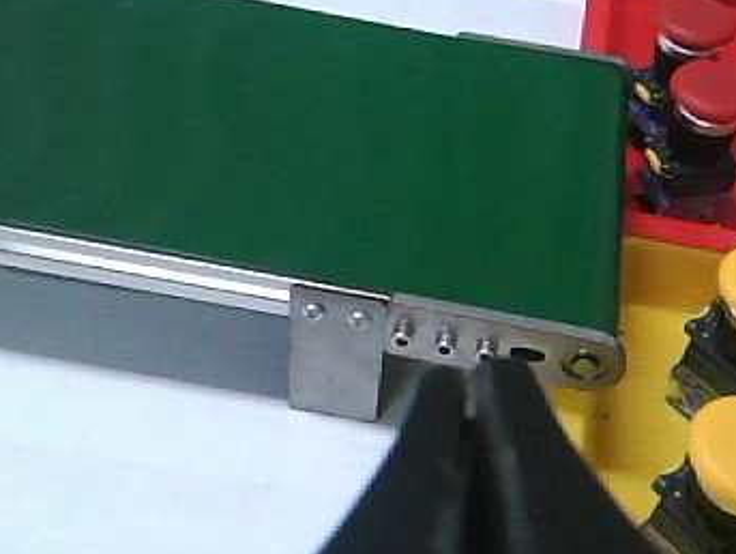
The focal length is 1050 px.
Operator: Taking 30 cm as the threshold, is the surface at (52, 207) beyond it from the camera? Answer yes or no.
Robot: yes
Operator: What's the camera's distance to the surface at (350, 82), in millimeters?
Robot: 424 mm
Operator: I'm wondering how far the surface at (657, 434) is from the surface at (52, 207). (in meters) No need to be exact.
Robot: 0.23 m
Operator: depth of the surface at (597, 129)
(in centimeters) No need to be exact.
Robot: 41 cm
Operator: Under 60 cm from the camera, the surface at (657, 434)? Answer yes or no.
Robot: yes
